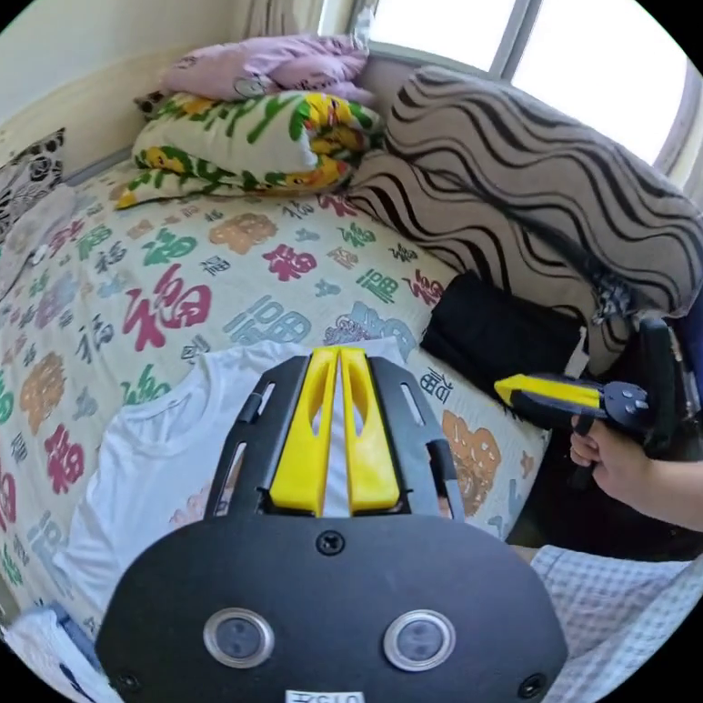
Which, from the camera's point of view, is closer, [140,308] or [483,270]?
[140,308]

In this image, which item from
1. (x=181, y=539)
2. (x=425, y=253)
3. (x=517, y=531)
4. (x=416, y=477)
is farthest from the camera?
(x=425, y=253)

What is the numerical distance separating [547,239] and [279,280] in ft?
2.401

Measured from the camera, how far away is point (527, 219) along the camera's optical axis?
1.810 ft

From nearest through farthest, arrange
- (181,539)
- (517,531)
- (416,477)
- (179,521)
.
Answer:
(181,539)
(416,477)
(179,521)
(517,531)

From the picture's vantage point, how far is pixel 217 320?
1.588ft

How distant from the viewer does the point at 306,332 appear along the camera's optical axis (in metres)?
0.518

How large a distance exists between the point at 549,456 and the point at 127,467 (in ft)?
3.073

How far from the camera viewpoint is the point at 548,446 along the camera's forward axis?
53.2 centimetres

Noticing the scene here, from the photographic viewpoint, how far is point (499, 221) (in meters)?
0.597

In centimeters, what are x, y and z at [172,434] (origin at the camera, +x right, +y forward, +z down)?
(-30.5, 35.9, 14.5)

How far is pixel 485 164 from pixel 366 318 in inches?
21.41

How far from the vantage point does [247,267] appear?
57.3 centimetres

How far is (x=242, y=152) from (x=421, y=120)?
542mm

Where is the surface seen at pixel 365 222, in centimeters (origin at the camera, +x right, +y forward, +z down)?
(4.9, 77.5, -42.2)

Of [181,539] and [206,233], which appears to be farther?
[206,233]

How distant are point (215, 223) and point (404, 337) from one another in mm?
633

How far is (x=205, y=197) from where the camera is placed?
69.7 cm

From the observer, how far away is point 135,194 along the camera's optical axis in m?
0.594

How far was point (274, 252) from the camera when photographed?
61.9cm

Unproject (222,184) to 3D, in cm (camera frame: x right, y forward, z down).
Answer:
(-44.4, 70.2, -58.3)

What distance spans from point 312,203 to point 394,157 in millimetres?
315

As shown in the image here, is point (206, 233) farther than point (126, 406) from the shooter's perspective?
Yes
